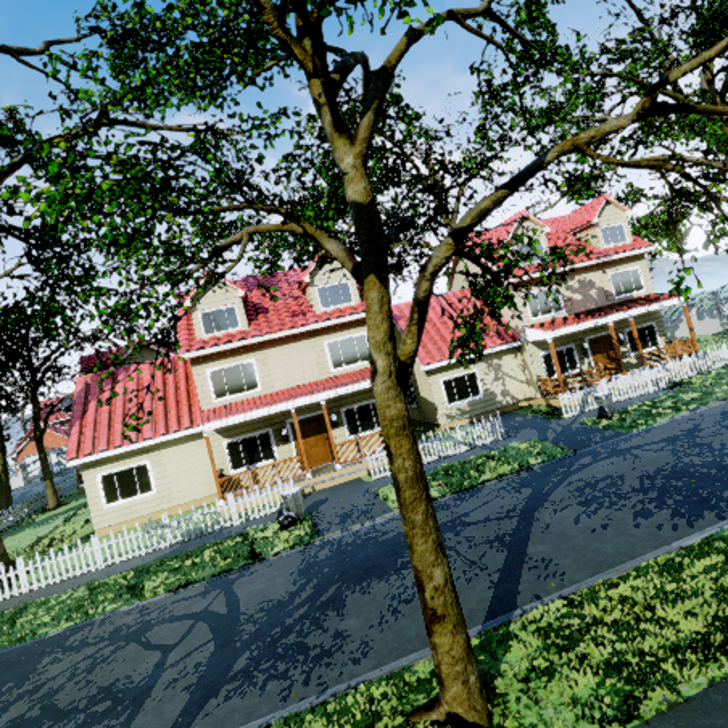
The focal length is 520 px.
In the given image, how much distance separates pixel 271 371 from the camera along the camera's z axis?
22.1 meters

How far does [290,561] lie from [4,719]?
6.10 metres

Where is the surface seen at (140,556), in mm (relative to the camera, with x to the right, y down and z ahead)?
(-7227, 6203, 17600)

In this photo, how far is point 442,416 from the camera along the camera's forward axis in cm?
2457

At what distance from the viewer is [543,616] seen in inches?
324

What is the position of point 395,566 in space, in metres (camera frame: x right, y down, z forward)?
(0.72, 4.43, 11.73)

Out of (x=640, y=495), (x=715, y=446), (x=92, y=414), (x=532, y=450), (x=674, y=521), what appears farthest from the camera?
(x=92, y=414)

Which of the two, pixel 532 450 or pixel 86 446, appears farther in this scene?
pixel 86 446

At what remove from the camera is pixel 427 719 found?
6695 mm

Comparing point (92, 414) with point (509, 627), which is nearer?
point (509, 627)

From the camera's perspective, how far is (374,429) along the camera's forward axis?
2297 cm

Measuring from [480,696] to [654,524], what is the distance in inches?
232

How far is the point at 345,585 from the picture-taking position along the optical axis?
11458 millimetres

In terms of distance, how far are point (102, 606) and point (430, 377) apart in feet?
50.8

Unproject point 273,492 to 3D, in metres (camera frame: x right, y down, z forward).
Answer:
(-3.16, 4.43, 18.61)

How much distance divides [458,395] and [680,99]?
20513 millimetres

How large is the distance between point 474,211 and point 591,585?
21.9ft

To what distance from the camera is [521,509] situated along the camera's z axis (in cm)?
1300

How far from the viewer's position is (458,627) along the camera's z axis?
6.46 m

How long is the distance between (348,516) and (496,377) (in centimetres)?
1215

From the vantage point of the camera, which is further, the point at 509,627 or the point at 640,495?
the point at 640,495

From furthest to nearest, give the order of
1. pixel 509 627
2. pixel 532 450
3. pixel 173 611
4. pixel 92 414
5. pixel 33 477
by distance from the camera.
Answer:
pixel 33 477
pixel 92 414
pixel 532 450
pixel 173 611
pixel 509 627

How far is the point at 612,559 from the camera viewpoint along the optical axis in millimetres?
9493
